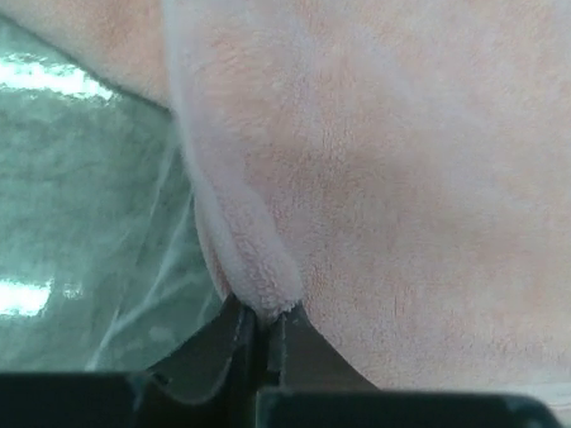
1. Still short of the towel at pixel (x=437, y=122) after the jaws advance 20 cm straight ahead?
No
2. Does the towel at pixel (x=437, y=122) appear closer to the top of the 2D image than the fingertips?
Yes
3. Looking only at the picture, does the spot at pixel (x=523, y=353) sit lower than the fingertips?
Yes
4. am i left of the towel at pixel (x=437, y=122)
Yes
